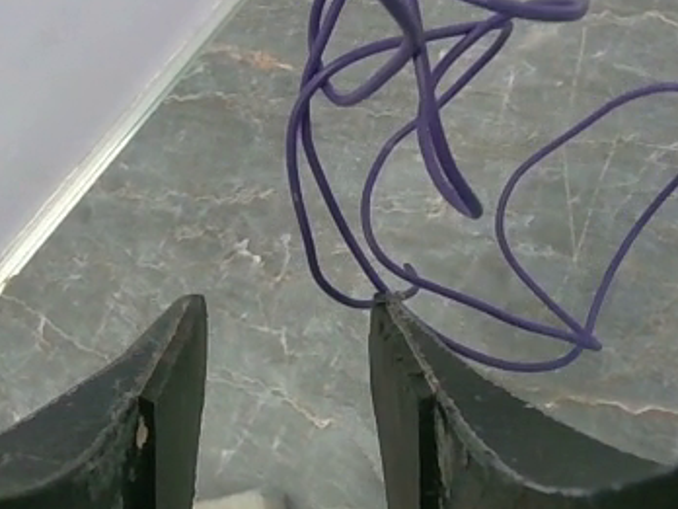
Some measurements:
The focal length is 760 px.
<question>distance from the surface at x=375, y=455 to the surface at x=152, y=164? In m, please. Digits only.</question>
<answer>0.229</answer>
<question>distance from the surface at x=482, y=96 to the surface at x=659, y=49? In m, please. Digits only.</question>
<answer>0.085</answer>
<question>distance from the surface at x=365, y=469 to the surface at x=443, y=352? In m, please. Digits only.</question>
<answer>0.239</answer>
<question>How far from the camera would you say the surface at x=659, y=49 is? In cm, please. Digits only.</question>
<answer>36.6</answer>
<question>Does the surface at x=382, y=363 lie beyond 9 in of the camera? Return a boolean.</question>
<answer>false</answer>
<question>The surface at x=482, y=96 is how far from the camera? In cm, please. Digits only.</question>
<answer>39.2</answer>
